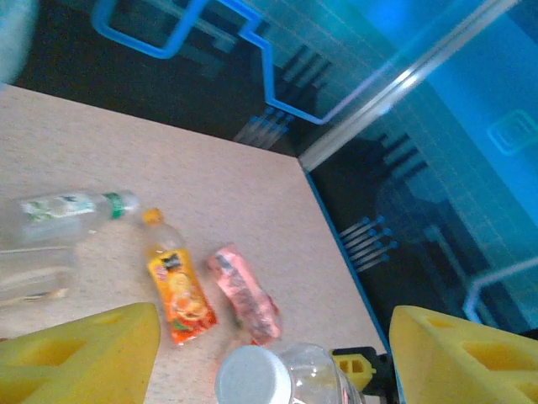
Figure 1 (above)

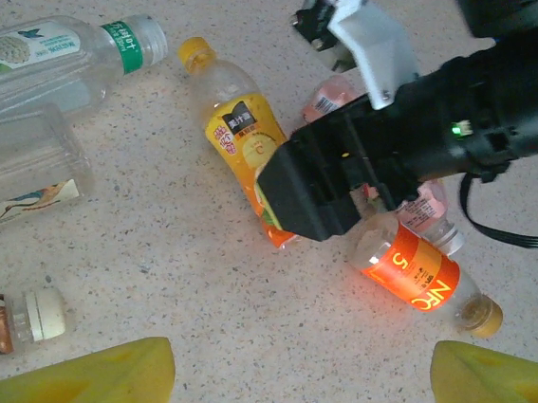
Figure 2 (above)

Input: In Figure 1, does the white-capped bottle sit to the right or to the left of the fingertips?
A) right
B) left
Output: B
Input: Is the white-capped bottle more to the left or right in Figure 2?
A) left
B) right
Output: A
